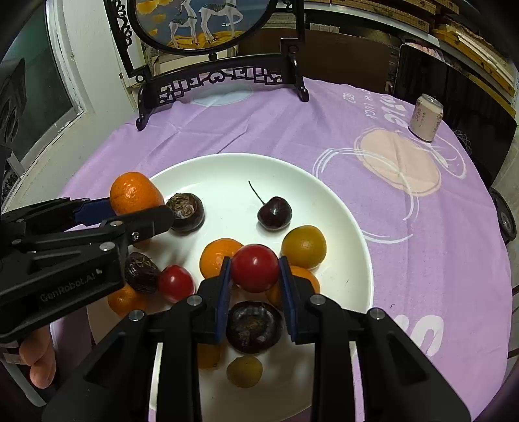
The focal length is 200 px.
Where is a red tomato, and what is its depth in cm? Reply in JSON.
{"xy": [254, 267], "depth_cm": 9.9}
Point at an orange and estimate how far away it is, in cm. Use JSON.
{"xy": [134, 192], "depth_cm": 11.1}
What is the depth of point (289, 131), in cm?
29.3
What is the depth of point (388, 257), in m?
0.165
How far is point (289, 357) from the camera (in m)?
0.120
